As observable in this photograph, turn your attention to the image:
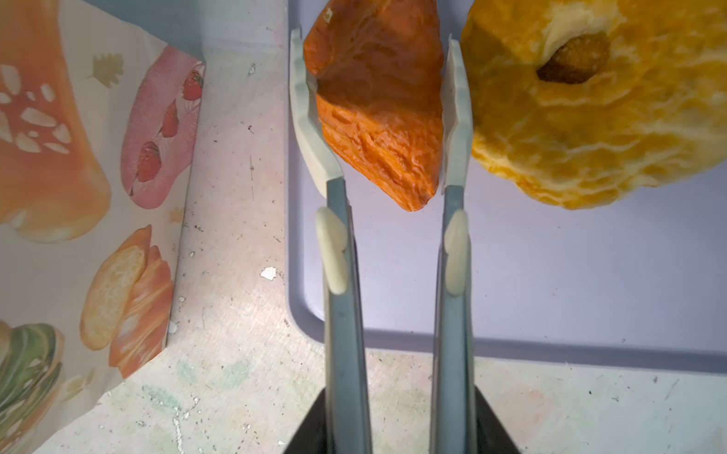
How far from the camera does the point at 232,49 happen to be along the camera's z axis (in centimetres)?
22.3

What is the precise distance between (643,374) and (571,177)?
17.8 cm

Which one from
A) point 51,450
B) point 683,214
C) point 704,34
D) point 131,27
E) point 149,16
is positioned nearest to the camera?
point 704,34

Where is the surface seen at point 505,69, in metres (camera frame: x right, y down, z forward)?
(0.077, -0.079, 0.159)

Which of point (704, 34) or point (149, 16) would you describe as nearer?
point (704, 34)

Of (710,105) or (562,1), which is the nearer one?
(710,105)

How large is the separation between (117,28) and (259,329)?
0.633 feet

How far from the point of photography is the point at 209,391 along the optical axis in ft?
0.89

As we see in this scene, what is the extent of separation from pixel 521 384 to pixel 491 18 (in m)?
0.24

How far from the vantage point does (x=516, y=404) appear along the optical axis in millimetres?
236

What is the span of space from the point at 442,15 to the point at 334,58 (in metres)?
0.08

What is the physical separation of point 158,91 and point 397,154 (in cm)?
14.0

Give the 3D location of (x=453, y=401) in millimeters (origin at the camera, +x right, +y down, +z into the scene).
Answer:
(22, 39, 73)

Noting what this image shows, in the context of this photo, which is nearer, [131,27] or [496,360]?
[131,27]

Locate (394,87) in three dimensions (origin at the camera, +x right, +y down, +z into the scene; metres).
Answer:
(0.018, -0.071, 0.168)

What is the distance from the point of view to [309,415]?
8.3cm

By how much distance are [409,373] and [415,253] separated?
91mm

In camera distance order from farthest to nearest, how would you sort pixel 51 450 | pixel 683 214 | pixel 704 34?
pixel 51 450, pixel 683 214, pixel 704 34

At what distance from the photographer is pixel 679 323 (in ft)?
0.68

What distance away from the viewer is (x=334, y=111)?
176 millimetres

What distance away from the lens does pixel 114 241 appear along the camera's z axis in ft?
0.59

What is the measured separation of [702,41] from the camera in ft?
0.35

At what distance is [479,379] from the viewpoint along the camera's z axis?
0.24m
